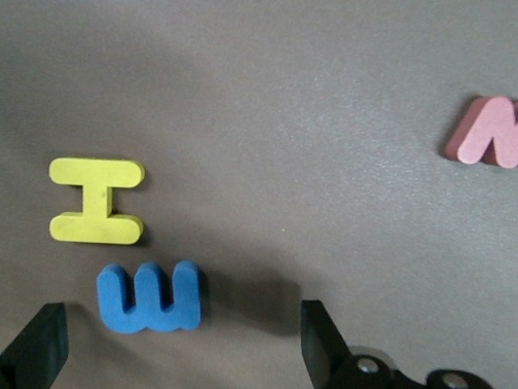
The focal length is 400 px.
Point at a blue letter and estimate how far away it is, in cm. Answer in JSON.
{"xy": [153, 297], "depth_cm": 14.5}
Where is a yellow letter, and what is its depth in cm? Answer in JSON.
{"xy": [96, 201], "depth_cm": 14.0}
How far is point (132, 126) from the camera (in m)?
0.144
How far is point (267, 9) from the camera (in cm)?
13.9
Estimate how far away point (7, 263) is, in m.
0.150
